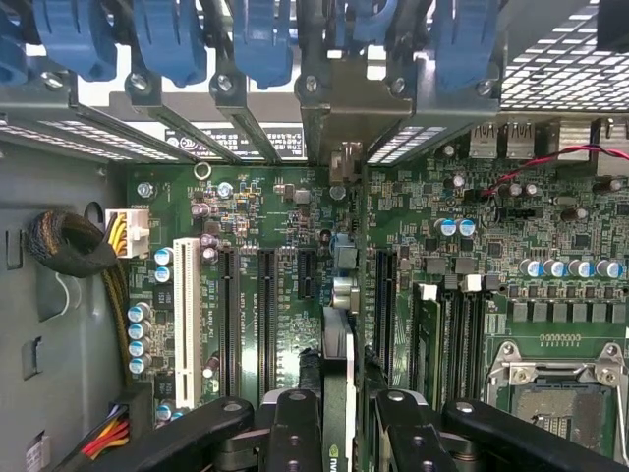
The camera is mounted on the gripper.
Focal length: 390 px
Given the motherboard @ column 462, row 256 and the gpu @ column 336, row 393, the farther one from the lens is the motherboard.
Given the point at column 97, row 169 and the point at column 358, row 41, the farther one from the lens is the point at column 97, row 169.
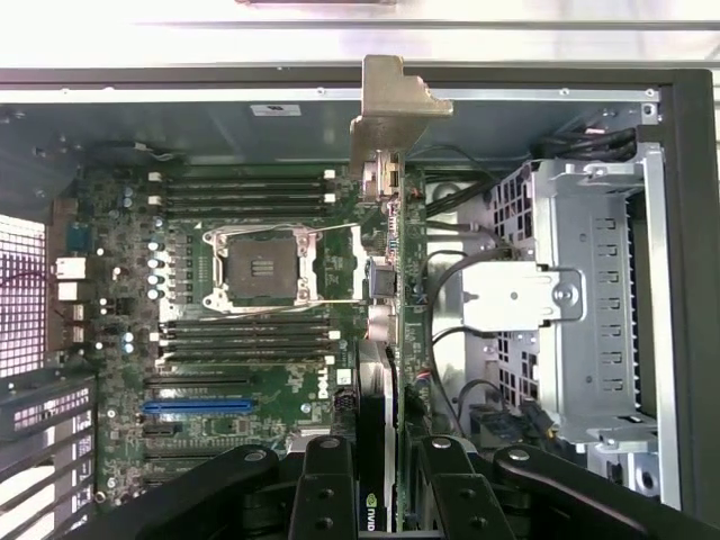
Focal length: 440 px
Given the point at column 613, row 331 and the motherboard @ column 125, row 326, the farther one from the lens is the motherboard @ column 125, row 326.
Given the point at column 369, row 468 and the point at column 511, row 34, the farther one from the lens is the point at column 511, row 34.
